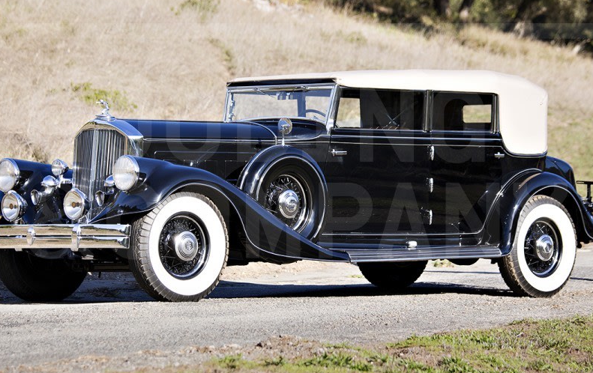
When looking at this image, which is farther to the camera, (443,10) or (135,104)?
(443,10)

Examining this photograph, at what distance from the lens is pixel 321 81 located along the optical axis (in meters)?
15.5

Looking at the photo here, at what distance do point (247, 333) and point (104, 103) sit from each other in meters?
4.38

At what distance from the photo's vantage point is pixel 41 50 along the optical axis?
32.8 metres

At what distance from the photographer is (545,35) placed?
7232cm

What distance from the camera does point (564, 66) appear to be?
5687 centimetres

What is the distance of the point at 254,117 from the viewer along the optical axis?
16.7 meters

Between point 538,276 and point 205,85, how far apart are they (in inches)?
751

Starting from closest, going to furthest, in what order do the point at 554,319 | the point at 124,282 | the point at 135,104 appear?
the point at 554,319 < the point at 124,282 < the point at 135,104

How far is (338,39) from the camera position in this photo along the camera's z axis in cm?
4437

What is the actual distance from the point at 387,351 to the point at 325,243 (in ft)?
17.1

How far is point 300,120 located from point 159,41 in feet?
70.9

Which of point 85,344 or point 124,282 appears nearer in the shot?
point 85,344

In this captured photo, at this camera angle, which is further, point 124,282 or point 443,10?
point 443,10

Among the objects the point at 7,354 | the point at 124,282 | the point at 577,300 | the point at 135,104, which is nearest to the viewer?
the point at 7,354

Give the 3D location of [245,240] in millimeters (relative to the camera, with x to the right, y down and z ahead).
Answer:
(-408, 435, 13411)

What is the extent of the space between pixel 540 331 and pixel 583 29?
62594mm

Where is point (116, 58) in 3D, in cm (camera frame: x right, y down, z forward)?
(-370, -264, 3435)

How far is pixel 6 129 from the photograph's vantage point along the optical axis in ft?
84.1

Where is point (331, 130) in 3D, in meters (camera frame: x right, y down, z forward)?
(0.32, -0.50, 15.04)

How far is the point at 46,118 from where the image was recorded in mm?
27367

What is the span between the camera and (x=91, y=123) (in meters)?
14.4

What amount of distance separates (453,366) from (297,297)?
638 cm
